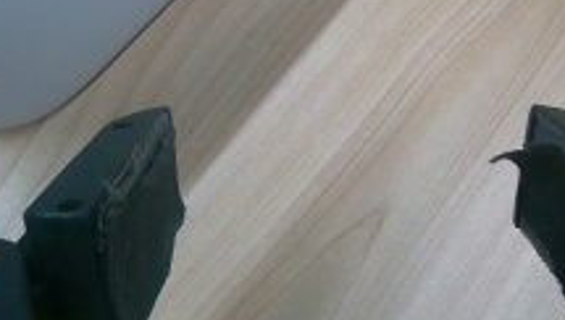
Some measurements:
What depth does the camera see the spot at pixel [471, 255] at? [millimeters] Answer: approximately 169 mm
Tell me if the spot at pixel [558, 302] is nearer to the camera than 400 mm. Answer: yes
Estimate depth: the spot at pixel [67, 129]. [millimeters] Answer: approximately 174 mm
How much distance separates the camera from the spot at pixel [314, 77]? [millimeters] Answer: approximately 183 mm
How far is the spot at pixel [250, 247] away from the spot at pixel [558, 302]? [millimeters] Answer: approximately 93 mm
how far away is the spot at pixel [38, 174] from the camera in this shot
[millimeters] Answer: approximately 170 mm
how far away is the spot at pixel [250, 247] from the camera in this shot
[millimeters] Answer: approximately 167 mm
